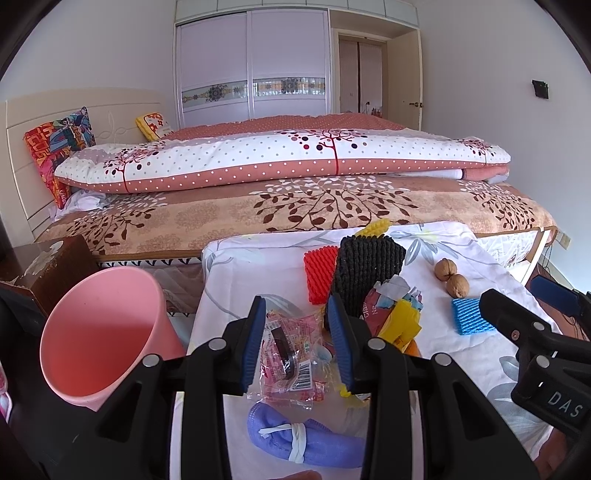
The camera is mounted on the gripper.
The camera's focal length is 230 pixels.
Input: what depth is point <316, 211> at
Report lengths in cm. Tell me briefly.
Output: Roughly 44.6 cm.
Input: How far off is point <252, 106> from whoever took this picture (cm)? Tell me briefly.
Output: Close to 213.9 cm.
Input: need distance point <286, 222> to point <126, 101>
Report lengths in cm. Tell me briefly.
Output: approx 156.8 cm
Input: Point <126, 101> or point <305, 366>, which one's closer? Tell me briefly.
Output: Point <305, 366>, by the look of it.
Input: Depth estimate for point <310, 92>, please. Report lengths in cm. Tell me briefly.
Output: It's about 209.1 cm away.
